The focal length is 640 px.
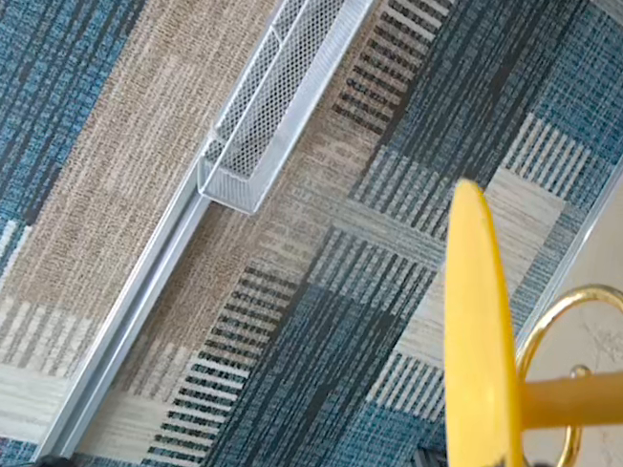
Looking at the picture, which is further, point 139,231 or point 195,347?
point 195,347

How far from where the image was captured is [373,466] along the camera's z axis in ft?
2.925

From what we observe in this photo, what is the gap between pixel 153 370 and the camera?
80.1 cm

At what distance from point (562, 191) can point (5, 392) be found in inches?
24.33

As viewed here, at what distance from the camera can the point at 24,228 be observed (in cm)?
72.1

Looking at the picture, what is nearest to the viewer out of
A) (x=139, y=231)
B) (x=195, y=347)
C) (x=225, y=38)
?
(x=225, y=38)

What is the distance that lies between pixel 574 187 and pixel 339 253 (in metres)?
0.296

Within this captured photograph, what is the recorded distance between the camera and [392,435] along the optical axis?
2.876 feet

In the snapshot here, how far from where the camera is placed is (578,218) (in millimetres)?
776

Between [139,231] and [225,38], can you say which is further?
[139,231]

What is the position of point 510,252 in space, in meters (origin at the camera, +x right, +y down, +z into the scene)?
(0.248, 0.025, 0.786)

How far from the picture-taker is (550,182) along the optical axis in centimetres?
75.4

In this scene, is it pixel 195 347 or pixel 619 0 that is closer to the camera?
pixel 619 0

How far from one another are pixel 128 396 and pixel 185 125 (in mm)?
291

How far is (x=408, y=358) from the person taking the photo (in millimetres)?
832

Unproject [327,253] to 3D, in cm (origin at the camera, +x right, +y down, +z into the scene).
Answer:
(2.5, 1.9, 76.7)

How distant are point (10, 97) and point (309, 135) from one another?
257 millimetres

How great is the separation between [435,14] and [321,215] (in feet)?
0.792

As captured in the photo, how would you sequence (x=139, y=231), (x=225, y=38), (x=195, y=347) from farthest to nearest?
(x=195, y=347)
(x=139, y=231)
(x=225, y=38)

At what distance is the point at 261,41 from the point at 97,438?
441 mm

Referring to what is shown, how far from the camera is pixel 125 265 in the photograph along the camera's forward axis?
0.748 m

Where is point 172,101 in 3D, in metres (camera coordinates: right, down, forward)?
(-0.124, -0.123, 0.685)

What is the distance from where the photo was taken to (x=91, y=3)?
643 mm
